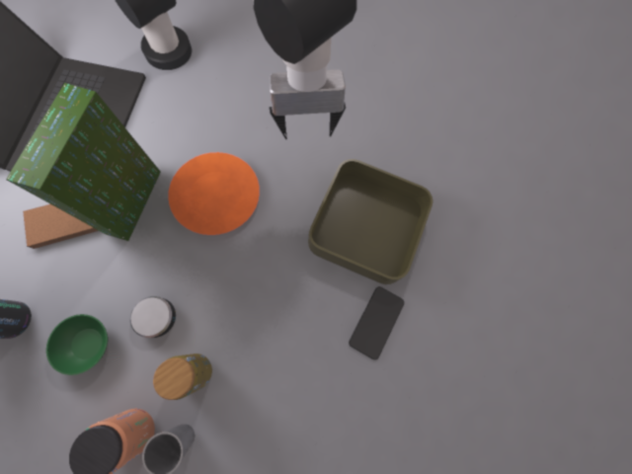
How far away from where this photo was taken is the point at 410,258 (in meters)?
0.76

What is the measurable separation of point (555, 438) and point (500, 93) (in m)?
0.86

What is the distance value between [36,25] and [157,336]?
94.1 centimetres

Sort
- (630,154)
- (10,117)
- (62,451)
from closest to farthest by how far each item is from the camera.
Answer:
(62,451), (10,117), (630,154)

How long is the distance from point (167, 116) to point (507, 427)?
3.526 feet

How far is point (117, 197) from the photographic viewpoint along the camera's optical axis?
27.98 inches

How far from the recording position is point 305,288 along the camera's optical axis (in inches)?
30.98

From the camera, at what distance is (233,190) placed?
843 mm

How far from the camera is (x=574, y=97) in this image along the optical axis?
97.9 cm

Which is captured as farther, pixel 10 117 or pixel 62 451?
pixel 10 117

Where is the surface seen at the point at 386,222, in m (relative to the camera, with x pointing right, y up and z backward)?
(0.171, 0.035, -0.839)

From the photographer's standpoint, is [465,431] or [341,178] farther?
[341,178]

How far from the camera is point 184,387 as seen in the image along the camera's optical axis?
1.946 feet

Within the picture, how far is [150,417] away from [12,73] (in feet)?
2.77

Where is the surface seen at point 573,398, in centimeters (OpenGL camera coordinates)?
(55.6, -34.9, -74.8)

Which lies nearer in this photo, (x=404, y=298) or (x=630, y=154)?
(x=404, y=298)

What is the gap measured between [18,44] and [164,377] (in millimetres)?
855

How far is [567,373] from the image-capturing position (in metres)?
0.76

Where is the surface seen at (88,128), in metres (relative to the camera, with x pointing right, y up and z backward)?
(-0.384, 0.182, -0.583)

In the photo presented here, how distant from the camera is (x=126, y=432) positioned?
58.9cm

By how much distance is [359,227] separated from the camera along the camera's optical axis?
83.2 centimetres

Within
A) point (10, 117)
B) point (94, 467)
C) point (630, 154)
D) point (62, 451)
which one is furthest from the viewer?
point (630, 154)

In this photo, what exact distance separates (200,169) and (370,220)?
1.425ft
